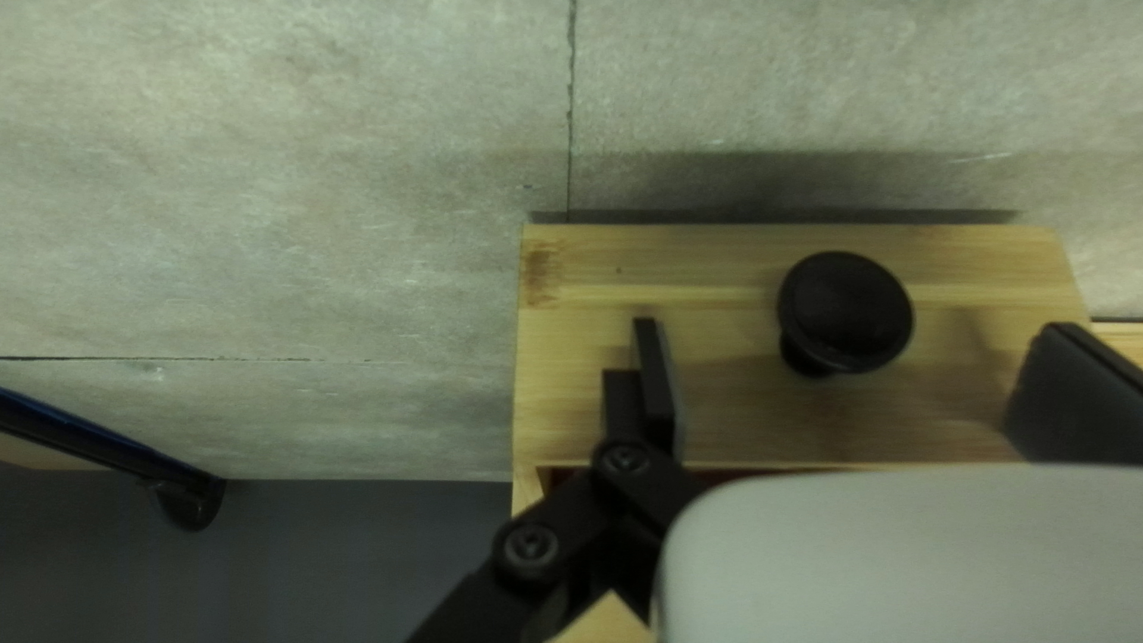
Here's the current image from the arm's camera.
To retreat from the black knob, should a gripper at the image's centre head right or left in the picture?
Answer: Left.
If the camera had to face away from the black knob, which way would it rotate, left or right?
Answer: Left.
